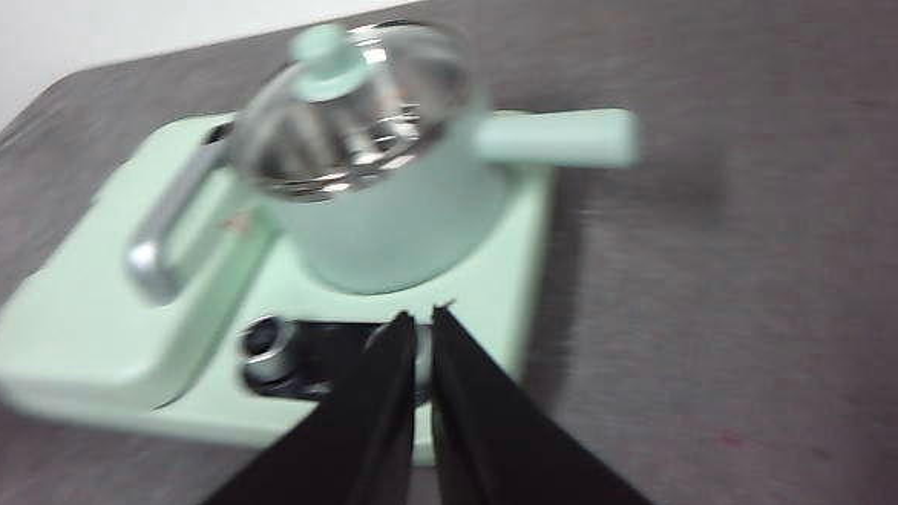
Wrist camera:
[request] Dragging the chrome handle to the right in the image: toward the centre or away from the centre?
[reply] Toward the centre.
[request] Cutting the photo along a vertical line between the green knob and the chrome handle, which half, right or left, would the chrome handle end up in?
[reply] Left.
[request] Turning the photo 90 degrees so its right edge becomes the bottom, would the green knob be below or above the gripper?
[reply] Above.
